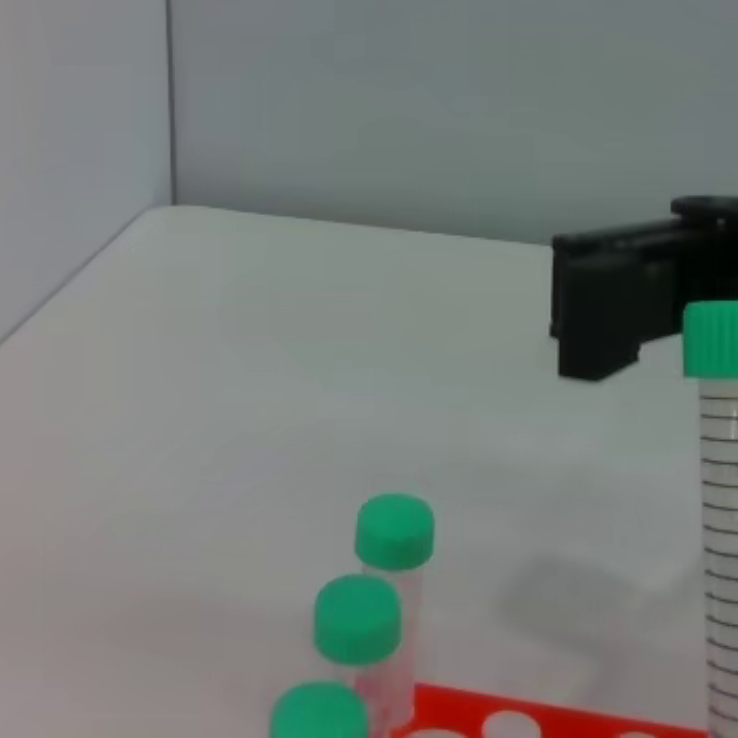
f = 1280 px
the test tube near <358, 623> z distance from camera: 30 cm
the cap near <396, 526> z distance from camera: 33 cm
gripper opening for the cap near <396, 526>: 2 cm
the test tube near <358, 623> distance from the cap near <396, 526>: 4 cm
